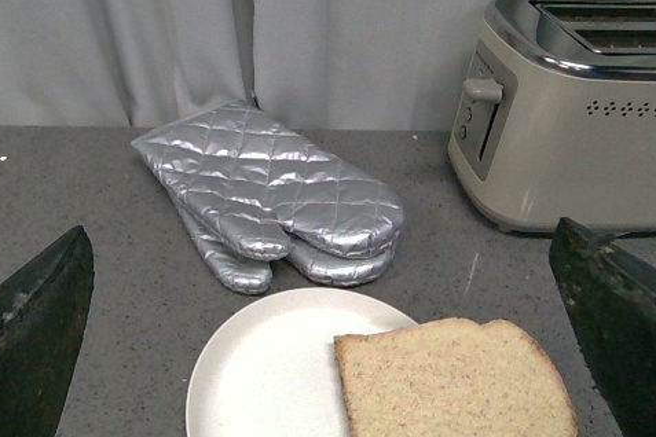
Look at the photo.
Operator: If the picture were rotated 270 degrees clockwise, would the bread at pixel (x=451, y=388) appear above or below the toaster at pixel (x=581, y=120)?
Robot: below
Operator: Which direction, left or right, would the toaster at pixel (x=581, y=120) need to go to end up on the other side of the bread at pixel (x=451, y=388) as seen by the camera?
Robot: left
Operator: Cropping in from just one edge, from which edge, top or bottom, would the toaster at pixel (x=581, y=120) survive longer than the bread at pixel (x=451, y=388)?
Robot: bottom
